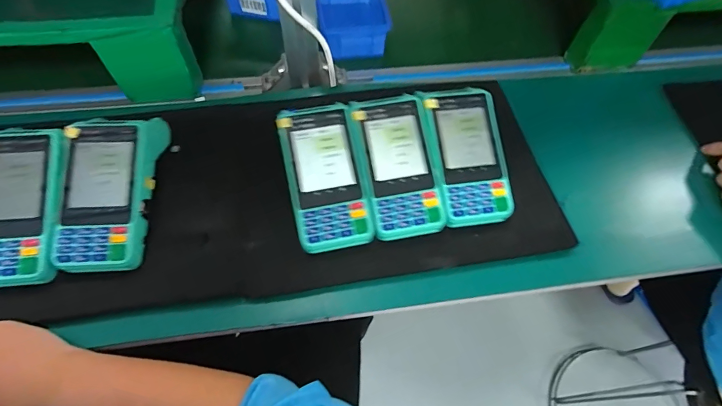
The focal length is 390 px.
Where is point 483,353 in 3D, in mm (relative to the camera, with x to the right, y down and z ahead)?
(354, 435, 1116)

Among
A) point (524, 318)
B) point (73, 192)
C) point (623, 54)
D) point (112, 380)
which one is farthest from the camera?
point (524, 318)

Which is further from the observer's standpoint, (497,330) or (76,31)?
(497,330)

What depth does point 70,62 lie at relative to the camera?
0.55m

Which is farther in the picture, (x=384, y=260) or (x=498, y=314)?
(x=498, y=314)

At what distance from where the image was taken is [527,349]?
1.11 m

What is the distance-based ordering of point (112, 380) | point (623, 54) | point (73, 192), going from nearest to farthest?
point (112, 380) → point (73, 192) → point (623, 54)

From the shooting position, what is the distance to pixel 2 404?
294 mm

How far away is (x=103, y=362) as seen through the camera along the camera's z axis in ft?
1.11

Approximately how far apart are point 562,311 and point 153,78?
122.9 cm

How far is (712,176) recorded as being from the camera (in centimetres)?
48.4

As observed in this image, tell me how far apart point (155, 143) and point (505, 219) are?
1.281 feet

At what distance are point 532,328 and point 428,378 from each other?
0.34 meters

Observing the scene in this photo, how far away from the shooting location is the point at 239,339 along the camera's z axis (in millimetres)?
714

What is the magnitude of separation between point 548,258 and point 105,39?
1.753 ft

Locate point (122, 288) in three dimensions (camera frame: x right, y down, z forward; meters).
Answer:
(-0.228, 0.081, 0.370)

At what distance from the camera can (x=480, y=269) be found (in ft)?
1.32

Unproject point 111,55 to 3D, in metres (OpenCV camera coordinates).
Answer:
(-0.284, -0.168, 0.441)

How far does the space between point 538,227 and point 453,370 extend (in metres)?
0.83

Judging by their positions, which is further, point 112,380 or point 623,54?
point 623,54

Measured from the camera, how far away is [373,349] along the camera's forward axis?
1192 mm

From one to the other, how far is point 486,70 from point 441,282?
33.1 cm

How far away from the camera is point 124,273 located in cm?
37.5
